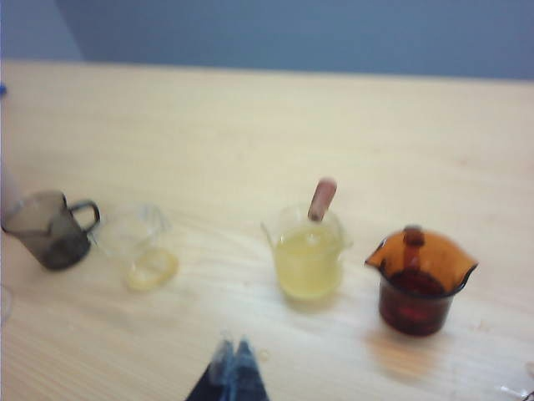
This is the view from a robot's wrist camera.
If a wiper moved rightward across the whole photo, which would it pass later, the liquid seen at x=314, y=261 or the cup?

The liquid.

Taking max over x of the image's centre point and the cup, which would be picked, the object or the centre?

The centre.

